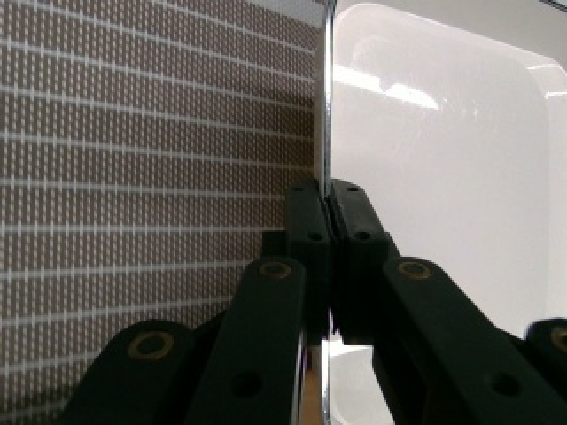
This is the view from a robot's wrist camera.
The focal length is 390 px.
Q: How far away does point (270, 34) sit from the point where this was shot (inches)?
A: Roughly 5.9 in.
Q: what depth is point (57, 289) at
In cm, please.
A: Roughly 11.1 cm.
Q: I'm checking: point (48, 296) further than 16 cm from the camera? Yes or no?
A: No.
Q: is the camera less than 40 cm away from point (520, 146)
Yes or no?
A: Yes.
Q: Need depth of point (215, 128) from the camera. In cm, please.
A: Roughly 13.9 cm.
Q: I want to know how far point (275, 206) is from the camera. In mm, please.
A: Roughly 152 mm.
